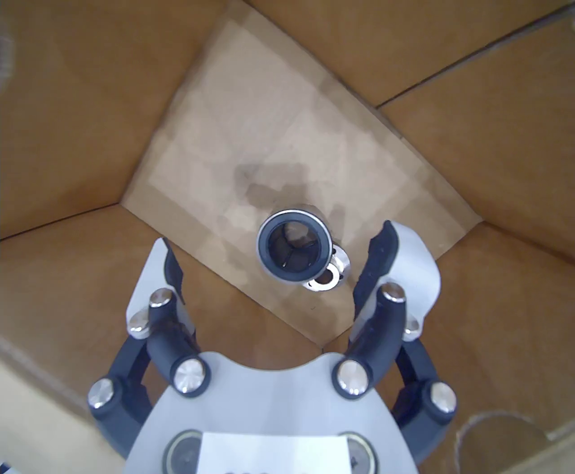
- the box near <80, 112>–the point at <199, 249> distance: 14.7 cm
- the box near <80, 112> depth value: 11.8 cm
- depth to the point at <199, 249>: 22.9 cm
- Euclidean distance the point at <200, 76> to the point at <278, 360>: 26.6 cm
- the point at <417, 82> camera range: 10.8 cm
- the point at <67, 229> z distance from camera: 16.2 cm
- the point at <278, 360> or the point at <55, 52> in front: The point at <55, 52>
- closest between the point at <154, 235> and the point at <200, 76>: The point at <200, 76>
